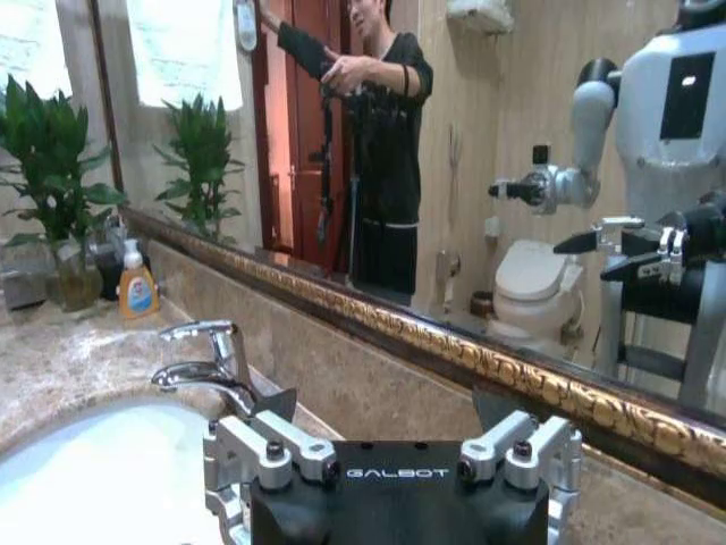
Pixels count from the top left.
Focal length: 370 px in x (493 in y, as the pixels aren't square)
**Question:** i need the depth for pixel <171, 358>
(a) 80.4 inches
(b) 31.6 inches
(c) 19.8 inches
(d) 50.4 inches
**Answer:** b

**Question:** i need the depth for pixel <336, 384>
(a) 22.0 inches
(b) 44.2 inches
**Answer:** a

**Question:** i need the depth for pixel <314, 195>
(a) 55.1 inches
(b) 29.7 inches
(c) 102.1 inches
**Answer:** c

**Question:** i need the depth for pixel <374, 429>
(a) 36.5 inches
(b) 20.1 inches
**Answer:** b

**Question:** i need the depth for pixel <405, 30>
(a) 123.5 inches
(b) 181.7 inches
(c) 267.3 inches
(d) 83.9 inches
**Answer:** d

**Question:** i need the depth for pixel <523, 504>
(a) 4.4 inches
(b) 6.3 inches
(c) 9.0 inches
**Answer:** a

